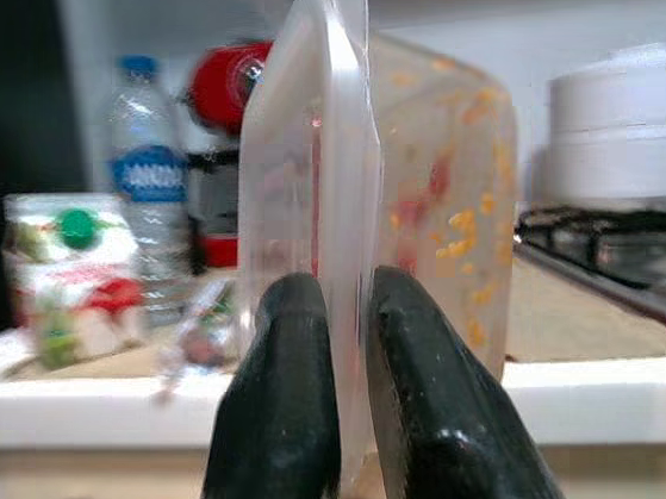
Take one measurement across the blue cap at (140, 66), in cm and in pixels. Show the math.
Actual span ≈ 2.7 cm
Opposite edges: (120, 66), (156, 66)
Span in pixels = 156 - 120 = 36 px
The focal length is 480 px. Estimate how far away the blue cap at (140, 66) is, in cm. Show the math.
Depth = focal length × actual span / span in pixels = 480 × 2.7 / 36 = 36.0 cm
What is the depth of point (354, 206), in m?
0.093
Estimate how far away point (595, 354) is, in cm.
26.9
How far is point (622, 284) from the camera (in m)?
0.374
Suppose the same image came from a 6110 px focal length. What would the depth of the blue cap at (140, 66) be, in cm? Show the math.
Depth = focal length × actual span / span in pixels = 6110 × 2.7 / 36 = 458.2 cm
